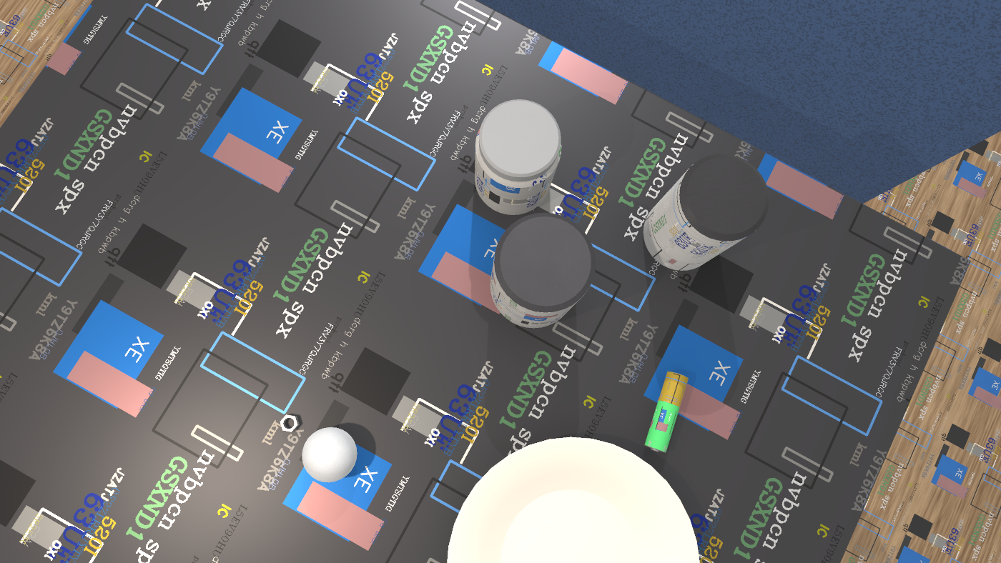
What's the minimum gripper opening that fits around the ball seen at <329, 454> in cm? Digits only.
4.1
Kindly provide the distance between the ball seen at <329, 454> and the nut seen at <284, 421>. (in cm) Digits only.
6.3
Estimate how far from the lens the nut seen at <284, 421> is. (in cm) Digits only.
60.2
